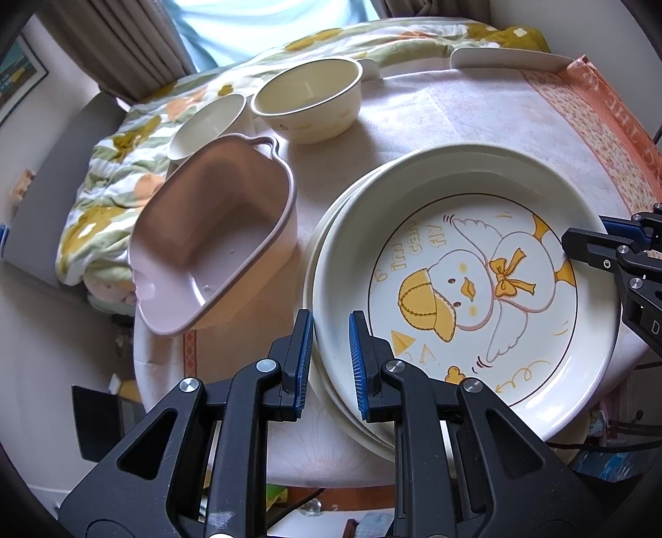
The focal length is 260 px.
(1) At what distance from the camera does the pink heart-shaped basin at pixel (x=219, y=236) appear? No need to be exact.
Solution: 22 cm
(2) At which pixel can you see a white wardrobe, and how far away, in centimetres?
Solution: Not in this picture
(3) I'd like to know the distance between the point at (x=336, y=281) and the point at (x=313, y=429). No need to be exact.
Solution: 10 cm
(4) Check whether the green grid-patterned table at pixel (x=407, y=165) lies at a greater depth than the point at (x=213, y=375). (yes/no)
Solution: Green grid-patterned table not visible
